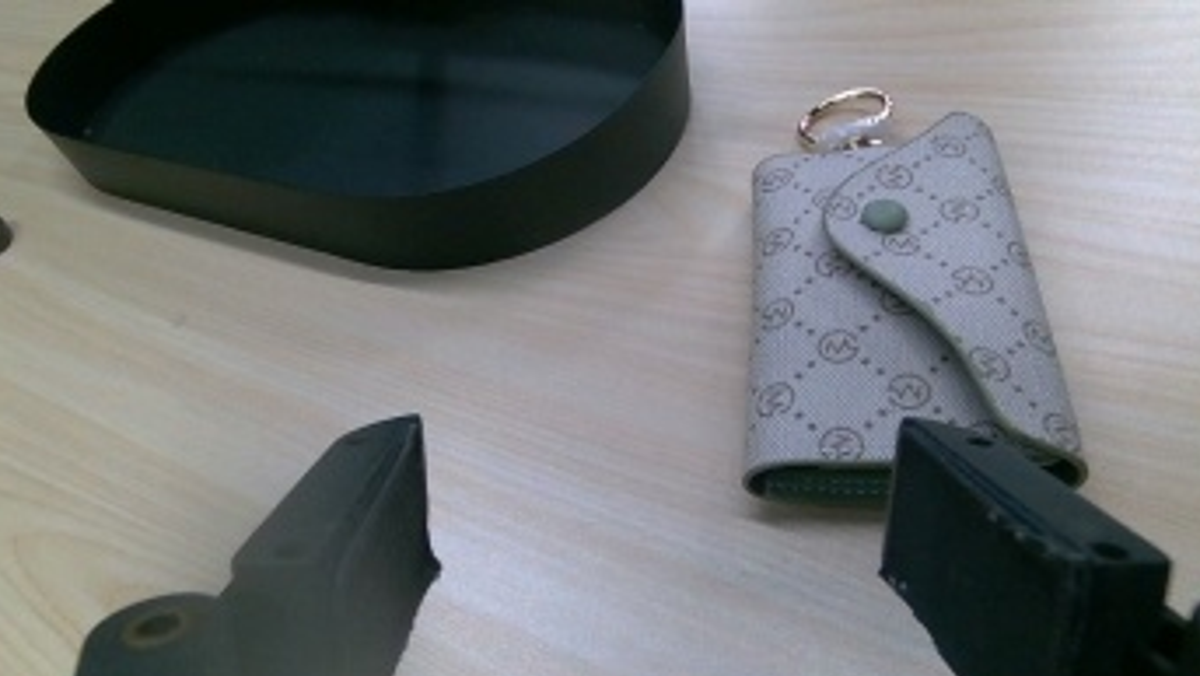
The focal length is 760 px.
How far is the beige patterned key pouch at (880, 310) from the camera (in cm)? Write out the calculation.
Real size ≈ 5.9 cm
Edges: (756, 322), (1038, 295)
Size in the image = √((1038 − 756)² + (322 − 295)²) = 283 px
Distance = focal length × real size ÷ size in the image = 760 × 5.9 ÷ 283 = 15.8 cm
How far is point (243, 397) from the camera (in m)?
0.224
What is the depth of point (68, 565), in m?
0.200
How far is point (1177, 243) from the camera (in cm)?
18.9
